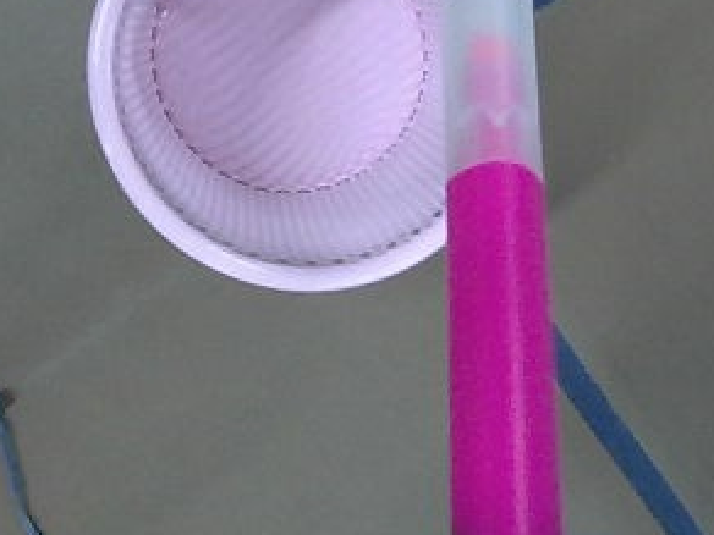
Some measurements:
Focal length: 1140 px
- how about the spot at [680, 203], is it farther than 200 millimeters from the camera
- yes
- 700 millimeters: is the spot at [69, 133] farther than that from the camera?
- no
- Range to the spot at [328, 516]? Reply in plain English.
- Approximately 362 millimeters.
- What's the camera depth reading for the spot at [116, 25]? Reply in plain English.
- Looks like 228 millimeters.
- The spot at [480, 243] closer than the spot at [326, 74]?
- yes
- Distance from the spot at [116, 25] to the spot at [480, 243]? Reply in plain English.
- I'd say 99 millimeters.
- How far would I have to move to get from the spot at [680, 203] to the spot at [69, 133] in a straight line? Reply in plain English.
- That's roughly 185 millimeters.
